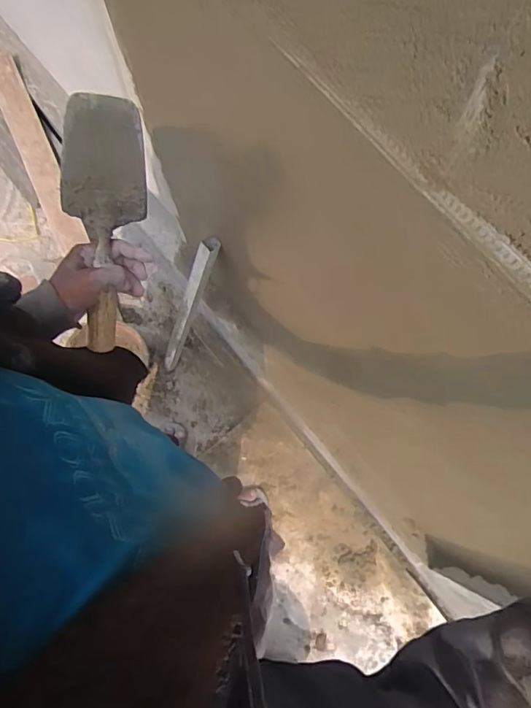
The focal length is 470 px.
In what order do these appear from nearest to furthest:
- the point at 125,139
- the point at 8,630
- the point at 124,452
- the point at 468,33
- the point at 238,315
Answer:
the point at 8,630, the point at 468,33, the point at 124,452, the point at 125,139, the point at 238,315

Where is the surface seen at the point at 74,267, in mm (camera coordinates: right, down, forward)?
(-210, -95, 522)

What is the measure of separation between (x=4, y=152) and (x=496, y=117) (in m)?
1.64

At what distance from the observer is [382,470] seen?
111.9 cm

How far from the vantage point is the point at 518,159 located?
0.901 ft

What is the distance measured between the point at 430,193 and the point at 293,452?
1.04 meters

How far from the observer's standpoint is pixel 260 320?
108.5 centimetres

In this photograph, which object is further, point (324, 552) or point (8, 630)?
point (324, 552)

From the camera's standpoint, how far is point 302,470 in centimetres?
130.9

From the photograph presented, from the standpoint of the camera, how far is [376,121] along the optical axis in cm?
35.2

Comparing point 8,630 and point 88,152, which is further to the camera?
point 88,152

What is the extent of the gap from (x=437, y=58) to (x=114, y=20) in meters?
0.54

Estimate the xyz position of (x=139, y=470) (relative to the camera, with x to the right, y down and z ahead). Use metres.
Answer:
(-0.097, 0.090, 0.366)

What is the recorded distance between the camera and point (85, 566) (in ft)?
0.77

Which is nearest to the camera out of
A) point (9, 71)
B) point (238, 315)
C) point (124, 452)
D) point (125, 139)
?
point (124, 452)

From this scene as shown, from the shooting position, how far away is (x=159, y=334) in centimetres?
145.3

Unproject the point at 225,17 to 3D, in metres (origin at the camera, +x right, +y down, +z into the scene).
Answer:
(-0.036, -0.302, 0.425)

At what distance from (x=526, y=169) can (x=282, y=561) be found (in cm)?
120.7

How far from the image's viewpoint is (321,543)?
126.8 cm

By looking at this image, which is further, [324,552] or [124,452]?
[324,552]

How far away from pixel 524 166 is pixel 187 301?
2.945 feet

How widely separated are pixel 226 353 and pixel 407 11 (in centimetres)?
115.5

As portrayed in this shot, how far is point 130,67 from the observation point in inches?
27.59
